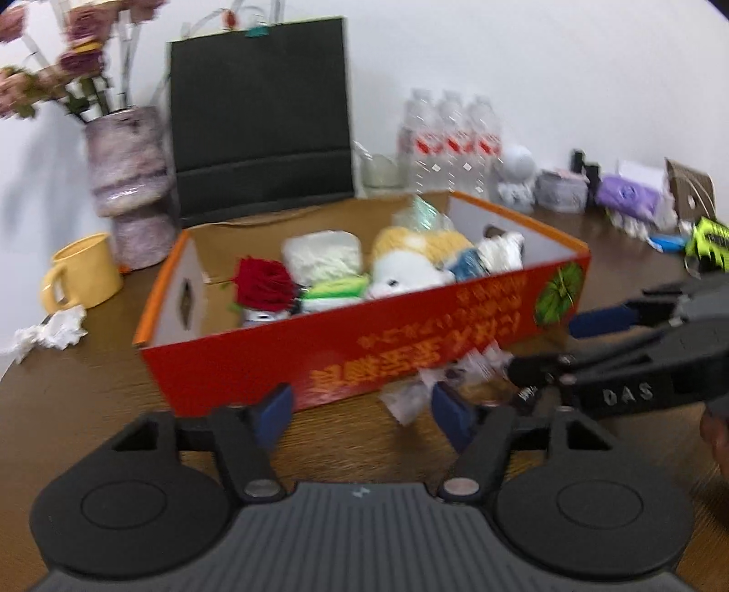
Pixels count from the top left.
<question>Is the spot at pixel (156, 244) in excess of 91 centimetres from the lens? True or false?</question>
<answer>False.</answer>
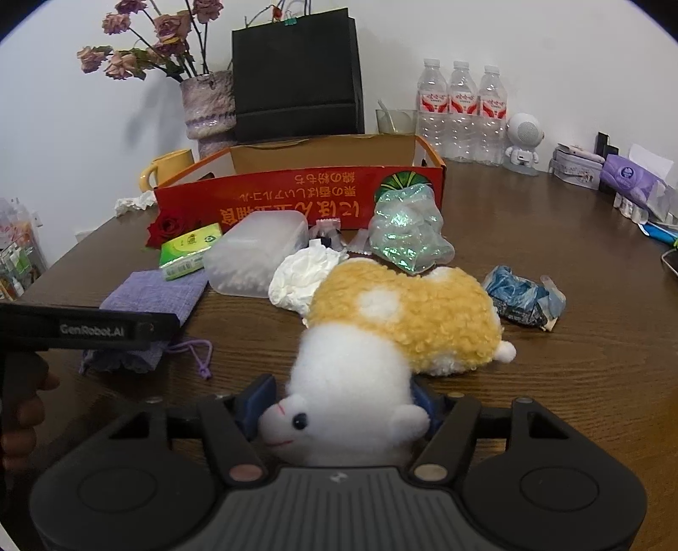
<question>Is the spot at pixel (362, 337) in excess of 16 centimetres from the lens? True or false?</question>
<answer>False.</answer>
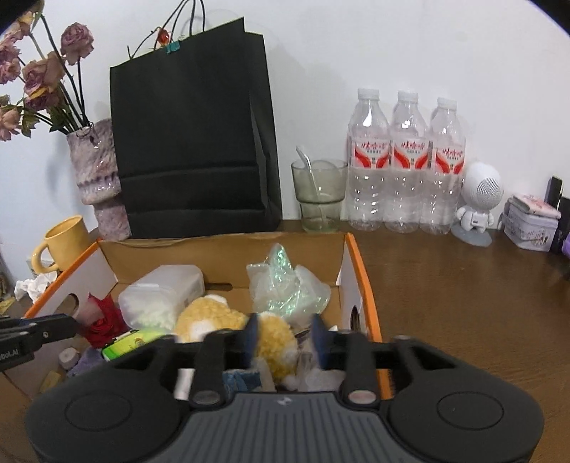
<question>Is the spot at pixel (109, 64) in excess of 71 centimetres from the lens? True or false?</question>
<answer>False.</answer>
